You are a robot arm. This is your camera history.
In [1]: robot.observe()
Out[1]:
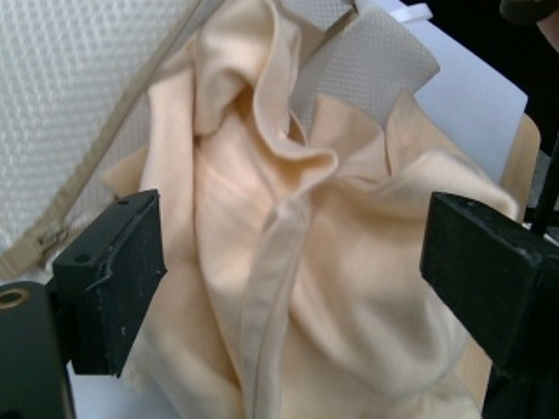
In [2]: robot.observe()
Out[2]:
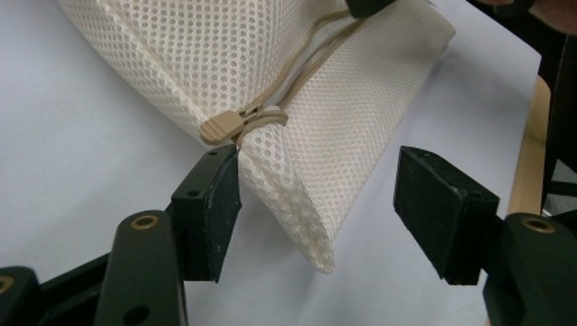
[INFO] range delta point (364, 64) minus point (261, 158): 11.2 cm
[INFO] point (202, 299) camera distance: 12.5 cm
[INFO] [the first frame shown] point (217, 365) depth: 12.1 cm
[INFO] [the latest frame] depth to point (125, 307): 4.6 cm
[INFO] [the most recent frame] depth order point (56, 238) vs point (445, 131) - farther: point (445, 131)
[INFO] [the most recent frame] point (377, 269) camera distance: 15.7 cm
